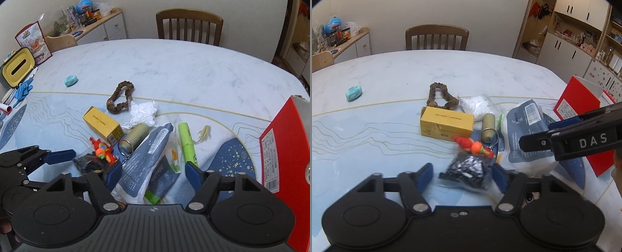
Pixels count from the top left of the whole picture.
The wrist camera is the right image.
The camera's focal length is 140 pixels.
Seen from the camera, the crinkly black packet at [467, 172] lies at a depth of 14.1 cm.
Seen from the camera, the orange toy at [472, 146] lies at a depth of 16.5 cm.
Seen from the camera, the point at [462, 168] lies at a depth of 14.3 cm.
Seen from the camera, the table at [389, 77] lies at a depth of 29.7 cm.
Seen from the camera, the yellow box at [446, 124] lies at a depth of 18.3 cm.
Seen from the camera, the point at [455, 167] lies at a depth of 14.5 cm.
